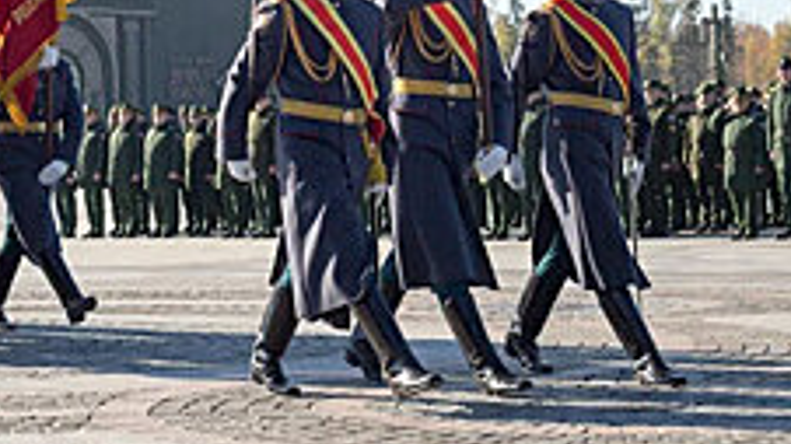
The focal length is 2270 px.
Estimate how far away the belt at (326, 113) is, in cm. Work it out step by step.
Endpoints: (275, 105), (366, 118)
Physical size ~ 41.1 cm
Size in the image = sqrt((366 - 275)**2 + (118 - 105)**2) = 92 px
Depth = focal length * physical size / size in the image = 2270 * 41.1 / 92 = 1014.1 cm
